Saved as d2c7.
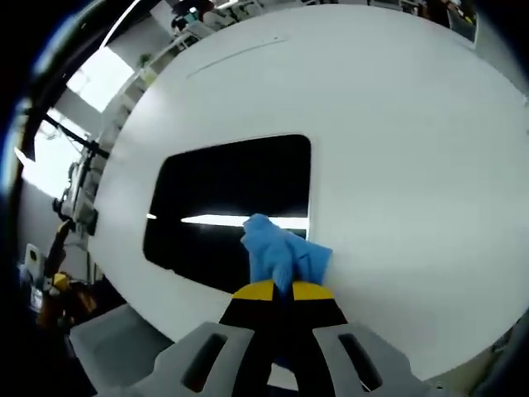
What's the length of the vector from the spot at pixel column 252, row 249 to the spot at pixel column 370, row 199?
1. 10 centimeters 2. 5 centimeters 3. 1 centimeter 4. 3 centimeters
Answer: 1.
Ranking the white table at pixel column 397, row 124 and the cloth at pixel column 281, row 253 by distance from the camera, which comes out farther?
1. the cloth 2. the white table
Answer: 2.
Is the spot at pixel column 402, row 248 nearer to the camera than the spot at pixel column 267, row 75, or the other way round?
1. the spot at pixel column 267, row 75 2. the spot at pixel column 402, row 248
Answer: 2.
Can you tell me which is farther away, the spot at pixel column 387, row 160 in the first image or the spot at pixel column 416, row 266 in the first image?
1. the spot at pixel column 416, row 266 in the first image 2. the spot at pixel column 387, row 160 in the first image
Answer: 2.
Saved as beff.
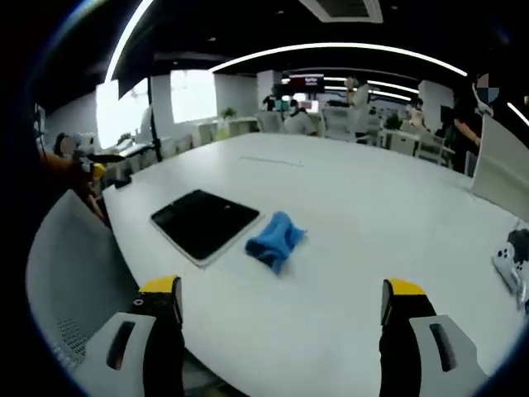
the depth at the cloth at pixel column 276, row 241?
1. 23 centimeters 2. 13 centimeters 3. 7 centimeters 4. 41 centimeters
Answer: 1.
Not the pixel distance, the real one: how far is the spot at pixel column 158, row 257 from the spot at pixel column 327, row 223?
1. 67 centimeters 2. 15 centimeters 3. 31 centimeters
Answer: 3.
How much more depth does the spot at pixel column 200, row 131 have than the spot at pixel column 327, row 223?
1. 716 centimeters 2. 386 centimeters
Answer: 2.
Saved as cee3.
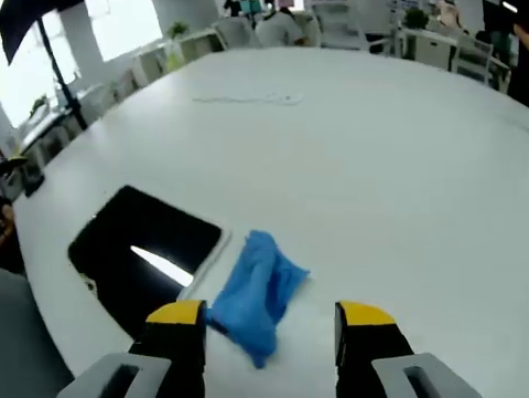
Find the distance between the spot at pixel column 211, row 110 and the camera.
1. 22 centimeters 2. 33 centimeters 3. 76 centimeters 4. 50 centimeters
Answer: 4.
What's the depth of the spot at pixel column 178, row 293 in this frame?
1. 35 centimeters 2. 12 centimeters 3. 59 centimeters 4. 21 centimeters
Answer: 4.
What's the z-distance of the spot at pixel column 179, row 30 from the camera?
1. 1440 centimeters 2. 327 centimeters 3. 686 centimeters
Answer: 2.
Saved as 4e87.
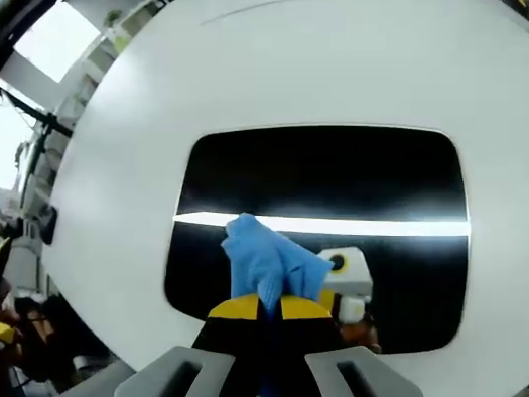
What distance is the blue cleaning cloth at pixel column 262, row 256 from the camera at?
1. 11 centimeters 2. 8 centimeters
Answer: 1.
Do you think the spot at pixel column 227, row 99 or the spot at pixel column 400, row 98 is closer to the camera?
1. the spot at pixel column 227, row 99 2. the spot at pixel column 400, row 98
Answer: 2.
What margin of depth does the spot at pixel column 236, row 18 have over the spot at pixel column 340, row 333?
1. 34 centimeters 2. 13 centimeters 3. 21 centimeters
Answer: 3.
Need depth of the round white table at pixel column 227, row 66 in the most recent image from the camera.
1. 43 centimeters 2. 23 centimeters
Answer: 2.
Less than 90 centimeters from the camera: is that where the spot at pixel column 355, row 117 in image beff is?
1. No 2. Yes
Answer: 1.
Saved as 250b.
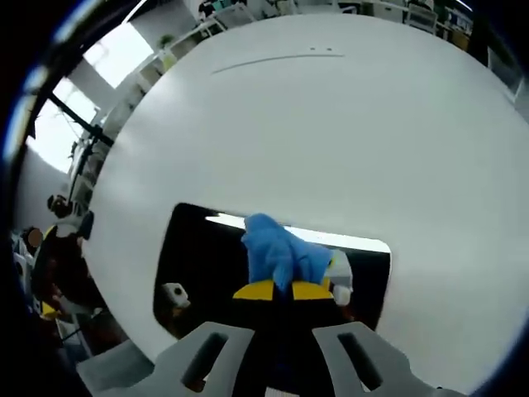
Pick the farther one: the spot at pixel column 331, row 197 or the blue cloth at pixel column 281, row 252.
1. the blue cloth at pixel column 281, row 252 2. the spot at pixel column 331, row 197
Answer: 2.
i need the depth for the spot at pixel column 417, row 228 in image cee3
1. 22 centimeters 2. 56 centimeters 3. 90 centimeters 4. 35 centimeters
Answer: 1.
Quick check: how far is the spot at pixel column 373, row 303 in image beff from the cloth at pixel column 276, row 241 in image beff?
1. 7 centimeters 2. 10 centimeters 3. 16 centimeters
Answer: 3.
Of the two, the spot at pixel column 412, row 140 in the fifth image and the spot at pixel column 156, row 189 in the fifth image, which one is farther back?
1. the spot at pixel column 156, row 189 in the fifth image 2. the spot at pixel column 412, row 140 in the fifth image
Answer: 1.
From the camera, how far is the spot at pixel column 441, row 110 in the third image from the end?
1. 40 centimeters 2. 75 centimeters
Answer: 1.
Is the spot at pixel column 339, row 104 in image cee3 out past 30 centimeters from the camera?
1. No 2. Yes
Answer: 2.
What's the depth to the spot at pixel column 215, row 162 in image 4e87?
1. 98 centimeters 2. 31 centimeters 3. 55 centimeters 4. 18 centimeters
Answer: 4.
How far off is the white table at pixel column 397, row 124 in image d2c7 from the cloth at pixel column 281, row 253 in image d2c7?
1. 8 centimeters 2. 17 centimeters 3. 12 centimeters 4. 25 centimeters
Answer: 2.
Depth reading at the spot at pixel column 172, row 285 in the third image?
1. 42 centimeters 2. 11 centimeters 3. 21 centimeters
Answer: 3.
